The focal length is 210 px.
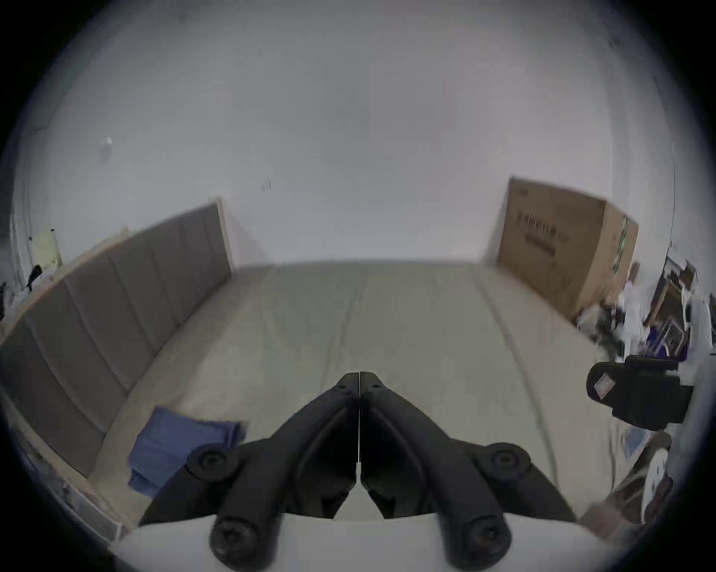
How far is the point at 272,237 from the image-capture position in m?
0.974

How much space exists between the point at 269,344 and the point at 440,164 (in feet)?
3.291

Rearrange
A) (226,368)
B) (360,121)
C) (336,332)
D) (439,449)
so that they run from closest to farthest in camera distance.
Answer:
(439,449) → (226,368) → (336,332) → (360,121)

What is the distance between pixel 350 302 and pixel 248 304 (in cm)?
36.8

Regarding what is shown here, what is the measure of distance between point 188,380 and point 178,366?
7.4cm

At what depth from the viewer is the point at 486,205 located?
36.63 inches

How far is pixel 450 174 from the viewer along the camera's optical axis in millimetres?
858

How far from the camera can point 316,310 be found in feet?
2.200

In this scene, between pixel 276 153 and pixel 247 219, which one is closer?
pixel 276 153

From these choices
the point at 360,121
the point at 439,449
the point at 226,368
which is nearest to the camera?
the point at 439,449

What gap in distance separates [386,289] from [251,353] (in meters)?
0.510

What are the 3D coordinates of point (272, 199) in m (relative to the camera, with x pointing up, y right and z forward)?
(0.410, -0.404, 0.886)

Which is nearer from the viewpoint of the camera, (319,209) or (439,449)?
(439,449)

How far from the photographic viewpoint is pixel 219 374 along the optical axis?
42.0cm

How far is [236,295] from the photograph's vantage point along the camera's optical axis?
749 millimetres

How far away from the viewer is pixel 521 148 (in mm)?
755

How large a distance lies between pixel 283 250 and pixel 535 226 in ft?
4.066

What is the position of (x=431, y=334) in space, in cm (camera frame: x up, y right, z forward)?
(-13.3, 20.4, 56.2)

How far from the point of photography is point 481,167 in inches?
32.81

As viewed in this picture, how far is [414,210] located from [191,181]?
1.158 metres

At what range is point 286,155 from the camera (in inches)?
31.11

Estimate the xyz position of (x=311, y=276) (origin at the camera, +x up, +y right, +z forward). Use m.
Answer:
(0.044, -0.200, 0.882)

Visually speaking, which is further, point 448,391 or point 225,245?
point 225,245
